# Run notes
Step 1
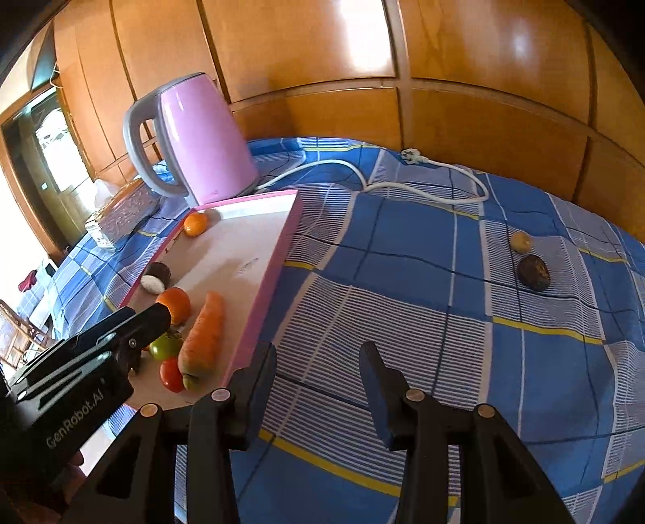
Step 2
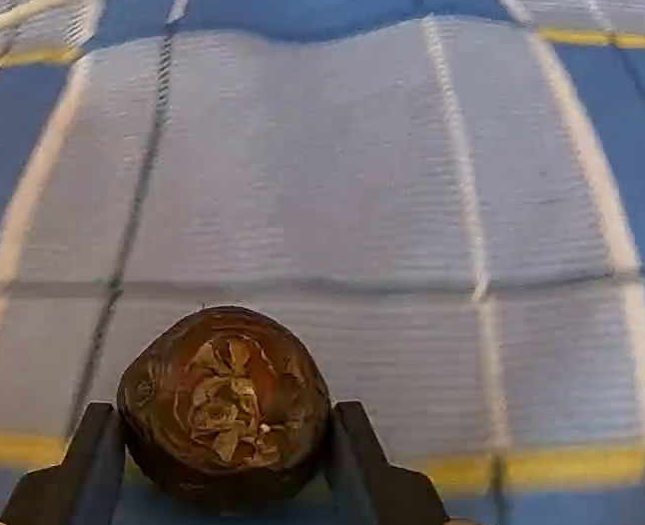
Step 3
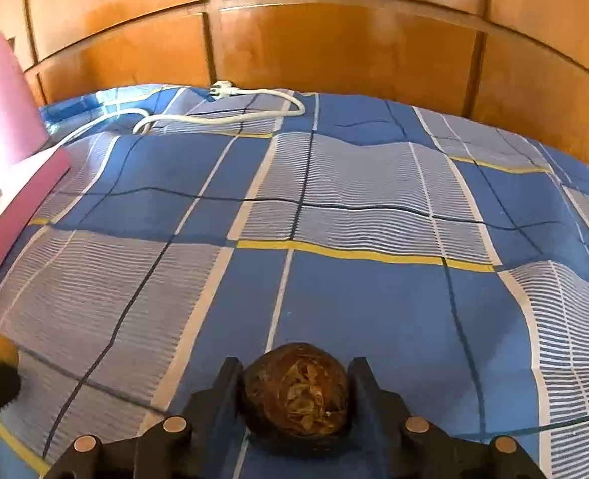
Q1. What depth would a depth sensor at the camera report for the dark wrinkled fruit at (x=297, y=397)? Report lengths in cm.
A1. 9

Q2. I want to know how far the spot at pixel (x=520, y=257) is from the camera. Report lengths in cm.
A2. 17

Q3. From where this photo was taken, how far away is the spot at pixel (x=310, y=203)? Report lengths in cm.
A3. 21

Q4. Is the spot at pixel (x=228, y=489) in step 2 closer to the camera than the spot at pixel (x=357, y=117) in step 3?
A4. Yes.

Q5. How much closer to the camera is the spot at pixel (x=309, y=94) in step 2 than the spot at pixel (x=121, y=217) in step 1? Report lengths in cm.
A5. 21

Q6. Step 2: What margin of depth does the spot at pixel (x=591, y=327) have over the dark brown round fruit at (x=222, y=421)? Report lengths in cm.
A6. 3

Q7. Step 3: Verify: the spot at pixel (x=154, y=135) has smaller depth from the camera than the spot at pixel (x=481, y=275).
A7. No.

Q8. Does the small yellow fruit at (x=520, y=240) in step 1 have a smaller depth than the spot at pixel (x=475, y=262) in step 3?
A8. No.

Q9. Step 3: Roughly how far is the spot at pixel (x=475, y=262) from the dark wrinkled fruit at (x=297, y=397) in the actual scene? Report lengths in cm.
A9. 14

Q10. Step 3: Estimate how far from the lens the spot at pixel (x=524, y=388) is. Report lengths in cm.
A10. 10

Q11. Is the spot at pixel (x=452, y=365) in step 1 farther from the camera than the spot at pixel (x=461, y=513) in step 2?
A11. Yes.

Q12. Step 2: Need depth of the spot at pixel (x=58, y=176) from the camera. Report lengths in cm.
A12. 18

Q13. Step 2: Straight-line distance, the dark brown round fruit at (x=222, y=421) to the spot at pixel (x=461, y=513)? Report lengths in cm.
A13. 5

